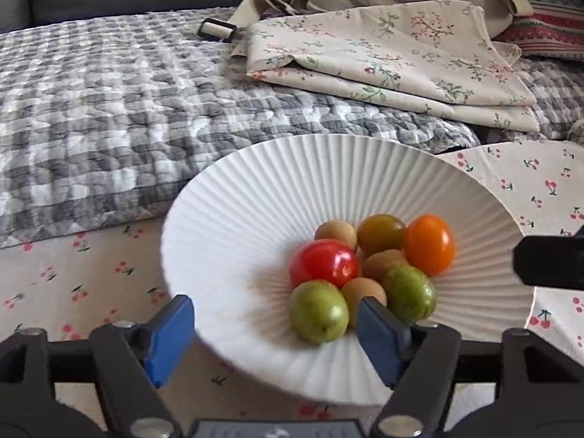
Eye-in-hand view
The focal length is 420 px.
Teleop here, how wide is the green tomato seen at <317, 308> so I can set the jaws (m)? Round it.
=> The physical width of the green tomato seen at <317, 308> comes out to 0.03 m.
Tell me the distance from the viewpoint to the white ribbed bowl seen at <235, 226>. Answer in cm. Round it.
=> The z-distance from the camera to the white ribbed bowl seen at <235, 226> is 26 cm.
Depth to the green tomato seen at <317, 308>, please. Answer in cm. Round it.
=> The distance from the camera to the green tomato seen at <317, 308> is 19 cm.
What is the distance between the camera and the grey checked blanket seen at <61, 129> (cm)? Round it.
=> Relative to the camera, the grey checked blanket seen at <61, 129> sits at a depth of 29 cm.
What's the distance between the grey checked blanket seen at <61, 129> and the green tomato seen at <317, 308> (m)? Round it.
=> The Euclidean distance from the grey checked blanket seen at <61, 129> to the green tomato seen at <317, 308> measures 0.24 m.
